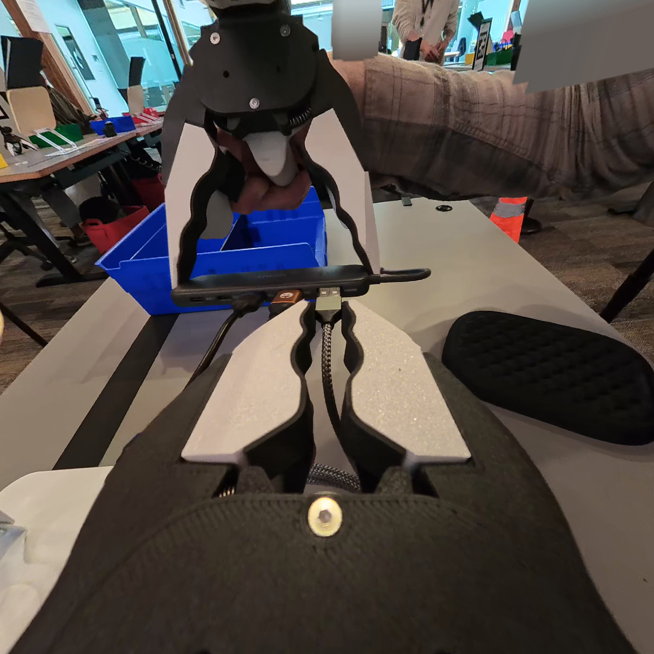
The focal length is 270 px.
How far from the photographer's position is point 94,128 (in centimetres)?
235.9

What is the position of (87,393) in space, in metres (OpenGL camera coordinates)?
(-0.291, -0.081, -0.333)

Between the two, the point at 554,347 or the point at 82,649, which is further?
the point at 554,347

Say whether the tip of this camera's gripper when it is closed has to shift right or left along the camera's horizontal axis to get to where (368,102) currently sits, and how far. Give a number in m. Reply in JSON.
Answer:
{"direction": "right", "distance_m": 0.034}

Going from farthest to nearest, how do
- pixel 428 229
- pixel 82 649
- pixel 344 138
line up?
pixel 428 229, pixel 344 138, pixel 82 649

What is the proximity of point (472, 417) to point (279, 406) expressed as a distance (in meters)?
0.05

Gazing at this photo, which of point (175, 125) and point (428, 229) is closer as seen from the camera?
point (175, 125)

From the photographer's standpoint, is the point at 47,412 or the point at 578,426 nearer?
the point at 578,426

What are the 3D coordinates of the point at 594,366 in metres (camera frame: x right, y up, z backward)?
(0.264, -0.039, -0.271)

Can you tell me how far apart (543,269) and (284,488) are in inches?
18.31

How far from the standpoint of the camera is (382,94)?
227mm

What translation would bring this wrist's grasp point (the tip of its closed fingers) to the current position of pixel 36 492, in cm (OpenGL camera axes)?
(-26.8, -16.2, -11.0)

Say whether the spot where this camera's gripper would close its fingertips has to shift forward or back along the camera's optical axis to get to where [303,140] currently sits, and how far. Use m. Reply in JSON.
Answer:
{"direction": "forward", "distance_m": 0.055}

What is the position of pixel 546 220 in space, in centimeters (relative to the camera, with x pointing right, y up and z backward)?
(158.8, 76.9, -198.8)

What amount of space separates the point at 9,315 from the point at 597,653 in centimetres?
187.4

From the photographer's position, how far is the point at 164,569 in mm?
43

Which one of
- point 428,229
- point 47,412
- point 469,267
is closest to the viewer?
point 47,412

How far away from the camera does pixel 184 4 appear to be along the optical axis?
497.6 centimetres

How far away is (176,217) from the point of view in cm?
16.9

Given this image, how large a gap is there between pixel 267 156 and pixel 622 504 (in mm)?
364

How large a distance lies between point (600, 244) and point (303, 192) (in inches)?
92.06

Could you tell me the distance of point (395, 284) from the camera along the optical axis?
42.6cm

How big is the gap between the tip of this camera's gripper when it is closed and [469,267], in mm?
382

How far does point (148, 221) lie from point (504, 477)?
0.56 meters

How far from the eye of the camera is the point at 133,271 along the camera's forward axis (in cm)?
36.0

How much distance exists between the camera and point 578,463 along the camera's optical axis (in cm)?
22.9

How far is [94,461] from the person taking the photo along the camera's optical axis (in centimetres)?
27.1
